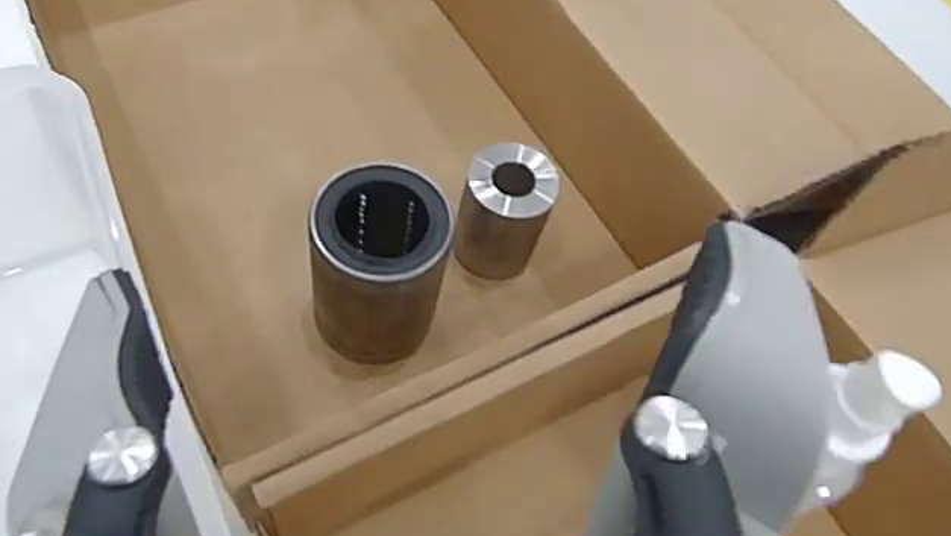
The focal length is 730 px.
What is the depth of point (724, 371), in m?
0.092
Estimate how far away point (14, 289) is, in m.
0.309
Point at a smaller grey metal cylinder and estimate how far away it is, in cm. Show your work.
Location: (508, 207)
Opposite edges: (483, 278), (527, 145)
Size in the image = √((527 − 483)² + (278 − 145)²) = 140 px
Physical size ≈ 6.1 cm
Depth = focal length × physical size / size in the image = 730 × 6.1 / 140 = 31.8 cm
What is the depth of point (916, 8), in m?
1.529
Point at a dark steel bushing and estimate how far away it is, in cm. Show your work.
Location: (376, 264)
Opposite edges: (311, 264), (446, 264)
Size in the image = 446 − 311 = 135 px
Physical size ≈ 4.7 cm
Depth = focal length × physical size / size in the image = 730 × 4.7 / 135 = 25.4 cm
